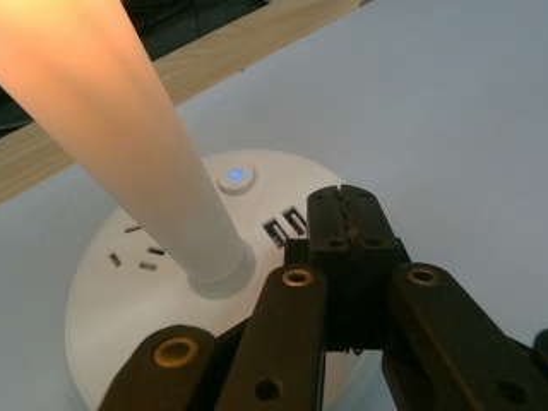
What's the camera's distance to the blue lit button near (235, 175) (metres)?
Answer: 0.156 meters.
is the warm tapered lamp stem near (146, 144) closer than 0.1 meters to the camera
Answer: Yes.
Determine the distance from the warm tapered lamp stem near (146, 144) to the blue lit button near (235, 175). Answer in metres.
Answer: 0.083 meters.
What's the distance from my viewpoint to the surface at (170, 291) (metres)?
Answer: 0.132 meters.
What depth would a depth sensor at the camera report for the surface at (502, 261) (metres)?
Answer: 0.144 meters.
does the surface at (406, 139) sit closer to the lens than the surface at (257, 262) does
Answer: No.
